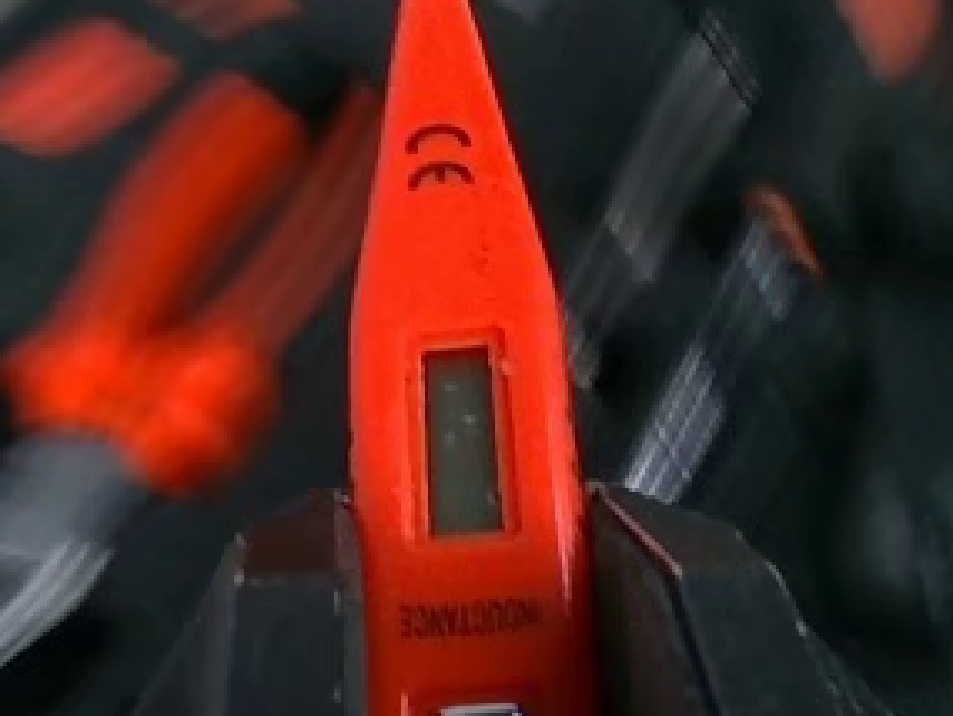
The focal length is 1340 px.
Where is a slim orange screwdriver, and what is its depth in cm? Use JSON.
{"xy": [463, 500], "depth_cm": 8.9}
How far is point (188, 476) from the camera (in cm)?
21.7
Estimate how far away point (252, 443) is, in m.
0.22
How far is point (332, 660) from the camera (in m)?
0.07
